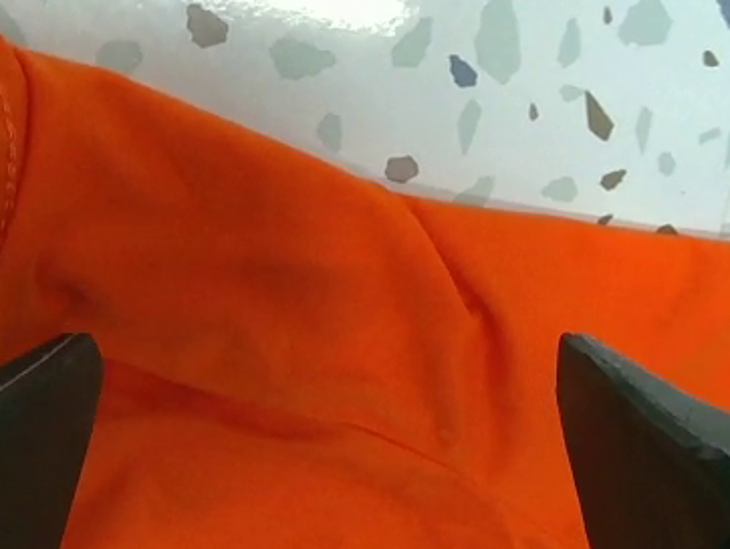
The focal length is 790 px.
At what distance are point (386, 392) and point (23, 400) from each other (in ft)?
0.368

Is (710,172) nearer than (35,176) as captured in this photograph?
No

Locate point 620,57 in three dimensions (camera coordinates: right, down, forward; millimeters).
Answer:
(79, -67, 239)

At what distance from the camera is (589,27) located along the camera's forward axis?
0.230m

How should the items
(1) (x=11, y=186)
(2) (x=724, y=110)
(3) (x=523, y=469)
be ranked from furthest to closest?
(2) (x=724, y=110)
(3) (x=523, y=469)
(1) (x=11, y=186)

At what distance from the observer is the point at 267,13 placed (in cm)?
18.4

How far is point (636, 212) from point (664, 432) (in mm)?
177

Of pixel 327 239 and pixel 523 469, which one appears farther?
pixel 523 469

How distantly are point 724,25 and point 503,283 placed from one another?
0.123m

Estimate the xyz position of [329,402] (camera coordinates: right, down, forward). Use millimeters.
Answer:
(-9, 33, 205)

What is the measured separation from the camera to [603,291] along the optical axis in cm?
25.0

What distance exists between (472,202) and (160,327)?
0.098 m

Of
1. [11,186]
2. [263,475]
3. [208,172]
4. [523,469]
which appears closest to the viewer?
[11,186]

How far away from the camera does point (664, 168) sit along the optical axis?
262 millimetres

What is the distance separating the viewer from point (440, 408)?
0.220 m

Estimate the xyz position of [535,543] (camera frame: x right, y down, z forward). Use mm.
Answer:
(56, 87, 262)

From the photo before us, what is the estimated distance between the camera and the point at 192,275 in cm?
18.0

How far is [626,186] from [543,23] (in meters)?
0.065

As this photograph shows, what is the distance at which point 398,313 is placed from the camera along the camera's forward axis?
208 mm

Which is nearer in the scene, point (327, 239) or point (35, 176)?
point (35, 176)

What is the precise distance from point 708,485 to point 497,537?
0.181m

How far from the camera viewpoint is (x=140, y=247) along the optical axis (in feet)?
0.562

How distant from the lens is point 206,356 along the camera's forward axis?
187 millimetres
